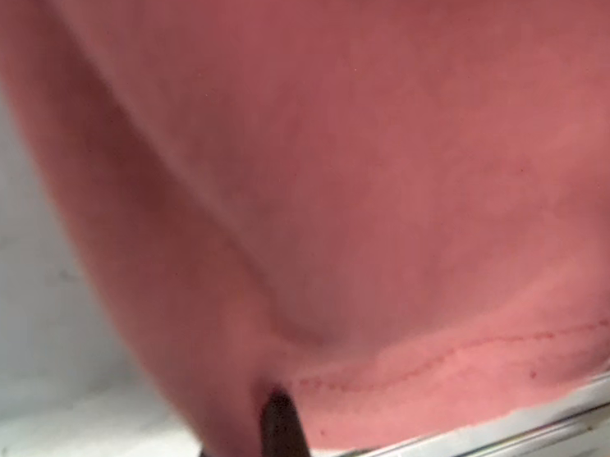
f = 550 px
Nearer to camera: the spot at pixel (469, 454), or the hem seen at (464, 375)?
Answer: I'd say the hem seen at (464, 375).
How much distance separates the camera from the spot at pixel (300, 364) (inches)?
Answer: The depth is 3.5 inches.
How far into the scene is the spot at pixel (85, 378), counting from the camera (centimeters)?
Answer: That's 8.1 centimeters.
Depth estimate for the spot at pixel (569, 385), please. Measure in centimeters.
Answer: I'd say 11.7 centimeters.
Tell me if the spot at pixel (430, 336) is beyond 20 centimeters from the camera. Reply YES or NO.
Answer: NO.
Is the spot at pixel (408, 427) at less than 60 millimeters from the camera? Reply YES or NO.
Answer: NO.
